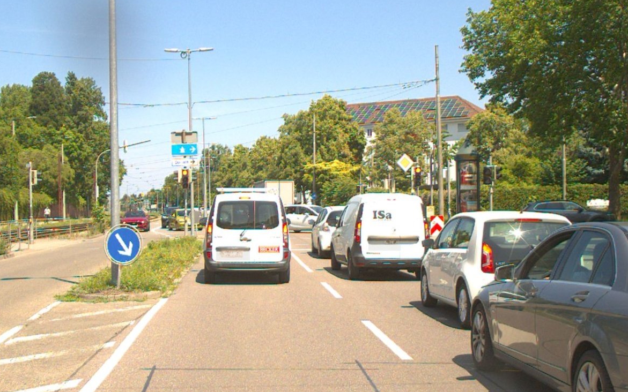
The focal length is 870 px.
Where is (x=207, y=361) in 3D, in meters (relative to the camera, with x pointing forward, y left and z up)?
(8.45, 1.05, -1.56)

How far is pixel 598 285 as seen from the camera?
236 inches

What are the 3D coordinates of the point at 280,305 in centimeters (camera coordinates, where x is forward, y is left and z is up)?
(1351, 53, -164)

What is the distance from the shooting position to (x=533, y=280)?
7338 mm

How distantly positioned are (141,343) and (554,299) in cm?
492

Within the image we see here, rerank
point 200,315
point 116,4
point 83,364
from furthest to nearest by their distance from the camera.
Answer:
1. point 116,4
2. point 200,315
3. point 83,364

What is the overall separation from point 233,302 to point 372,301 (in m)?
2.30

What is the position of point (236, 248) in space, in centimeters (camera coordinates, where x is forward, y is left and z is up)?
(1707, 155, -99)

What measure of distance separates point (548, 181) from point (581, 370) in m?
67.2

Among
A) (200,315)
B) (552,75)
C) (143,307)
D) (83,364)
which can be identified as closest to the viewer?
(83,364)

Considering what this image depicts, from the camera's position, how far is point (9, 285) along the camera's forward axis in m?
17.5

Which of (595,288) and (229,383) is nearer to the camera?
(595,288)

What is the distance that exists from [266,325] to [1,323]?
362 centimetres

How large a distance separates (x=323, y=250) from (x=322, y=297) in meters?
11.2

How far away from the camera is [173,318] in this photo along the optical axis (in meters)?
11.8

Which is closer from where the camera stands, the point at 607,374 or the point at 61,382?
the point at 607,374

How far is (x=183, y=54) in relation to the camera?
41.2 m

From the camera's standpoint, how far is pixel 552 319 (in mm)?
6532

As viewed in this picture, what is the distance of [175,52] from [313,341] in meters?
32.6

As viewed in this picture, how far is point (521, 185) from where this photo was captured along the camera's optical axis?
74292 millimetres

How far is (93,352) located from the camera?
29.6 feet

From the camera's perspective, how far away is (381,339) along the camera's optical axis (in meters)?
10.2
